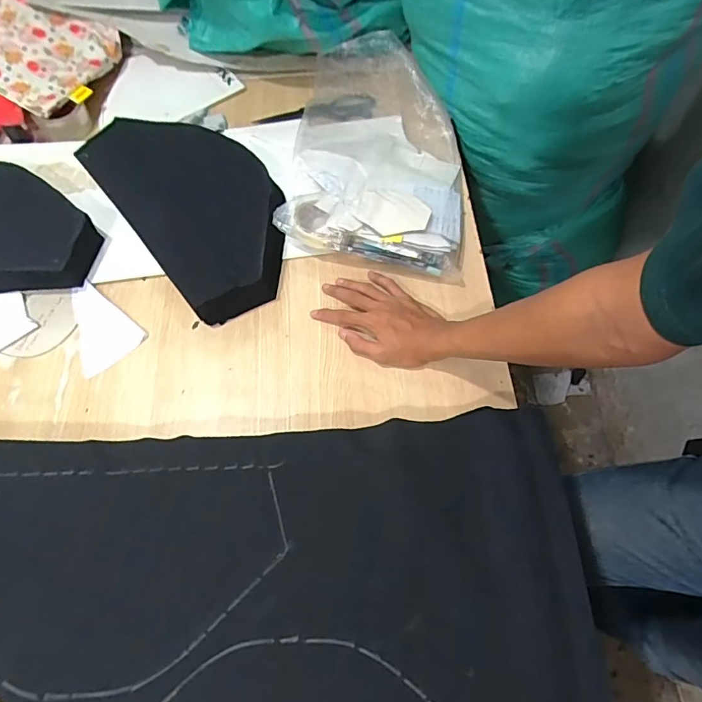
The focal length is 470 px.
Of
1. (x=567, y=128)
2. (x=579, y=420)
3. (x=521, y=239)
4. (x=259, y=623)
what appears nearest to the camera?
(x=259, y=623)

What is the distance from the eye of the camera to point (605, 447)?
1.406m

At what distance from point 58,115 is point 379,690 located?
1.007 m

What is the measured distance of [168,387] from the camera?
25.60 inches

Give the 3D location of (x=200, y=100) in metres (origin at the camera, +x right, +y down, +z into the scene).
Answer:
(-0.304, -0.503, 0.957)

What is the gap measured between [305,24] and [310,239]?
0.389 m

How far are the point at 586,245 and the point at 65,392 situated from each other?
4.099 feet

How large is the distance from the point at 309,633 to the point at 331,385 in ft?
0.991

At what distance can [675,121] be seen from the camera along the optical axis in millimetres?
1057

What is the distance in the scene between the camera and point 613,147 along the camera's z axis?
2.721 ft

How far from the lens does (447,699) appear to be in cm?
44.0

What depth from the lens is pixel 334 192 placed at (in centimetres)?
77.4

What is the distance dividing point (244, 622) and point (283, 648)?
0.047 metres

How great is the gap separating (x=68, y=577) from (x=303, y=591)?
25.4cm

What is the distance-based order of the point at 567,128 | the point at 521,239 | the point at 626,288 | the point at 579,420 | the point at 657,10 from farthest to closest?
1. the point at 579,420
2. the point at 521,239
3. the point at 567,128
4. the point at 657,10
5. the point at 626,288

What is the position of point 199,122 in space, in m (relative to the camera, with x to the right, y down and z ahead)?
(-0.278, -0.418, 0.870)

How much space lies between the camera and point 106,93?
94.5 centimetres

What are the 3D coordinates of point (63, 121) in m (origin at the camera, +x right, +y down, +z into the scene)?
(-0.509, -0.404, 0.830)

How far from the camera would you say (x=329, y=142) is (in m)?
0.826

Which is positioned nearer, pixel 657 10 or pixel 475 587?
pixel 475 587

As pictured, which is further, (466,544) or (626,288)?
(466,544)

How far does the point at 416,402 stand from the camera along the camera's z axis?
2.081 feet

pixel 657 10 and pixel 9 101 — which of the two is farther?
pixel 9 101
